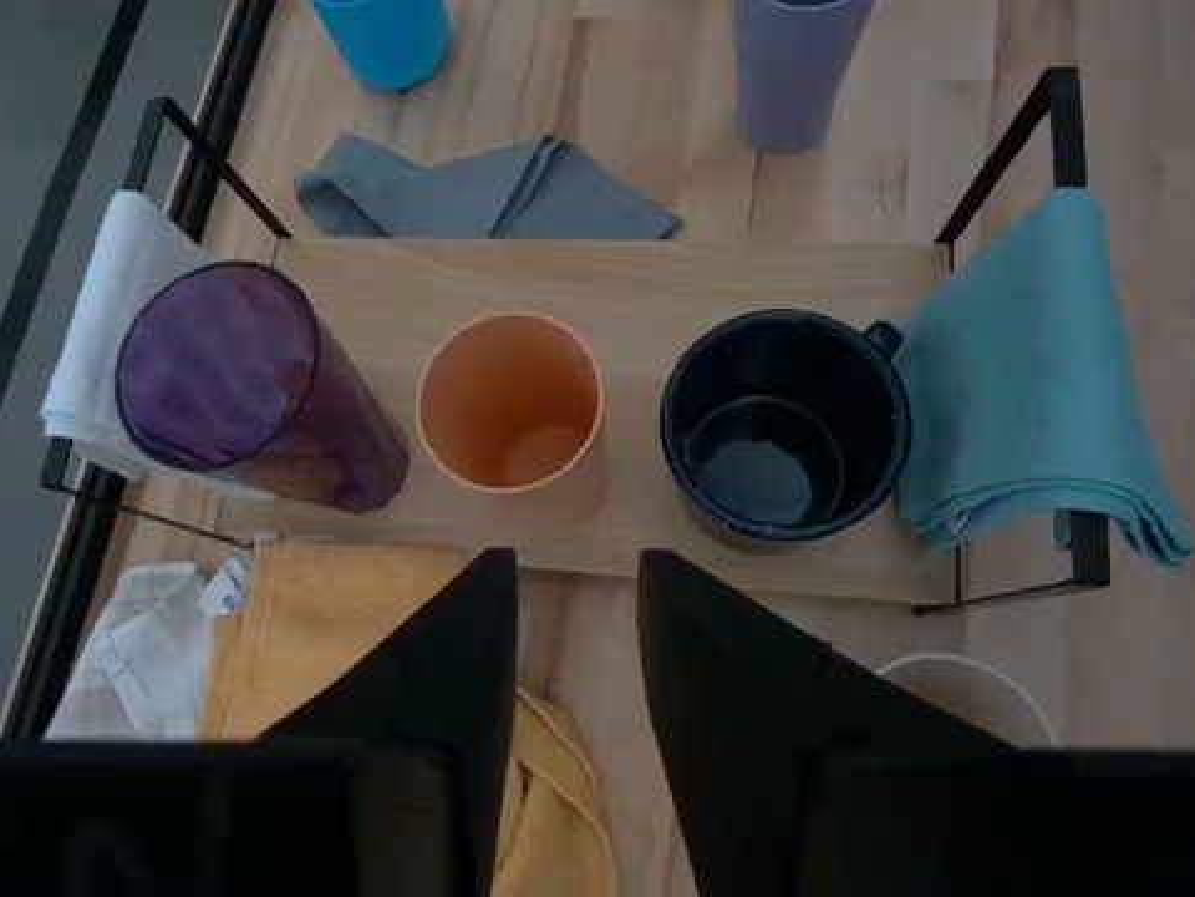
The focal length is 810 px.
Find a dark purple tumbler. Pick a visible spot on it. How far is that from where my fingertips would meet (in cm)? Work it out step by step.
Where the fingertips would meet: at (593, 598), depth: about 11.0 cm
Dark purple tumbler: at (250, 407), depth: about 38.0 cm
Forward = object depth - fingertip depth = 38.0 - 11.0 = 27.0 cm
Right of the fingertips: about -13.6 cm
Down from the fingertips: about -4.3 cm
Distance = sqrt(forward^2 + right^2 + down^2) = sqrt(27.0^2 + (-13.6)^2 + (-4.3)^2) = 30.5 cm
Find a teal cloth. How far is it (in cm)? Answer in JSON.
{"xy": [1029, 437], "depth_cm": 28.4}
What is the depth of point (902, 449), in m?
0.324
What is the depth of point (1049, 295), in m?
0.288
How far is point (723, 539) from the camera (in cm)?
39.9
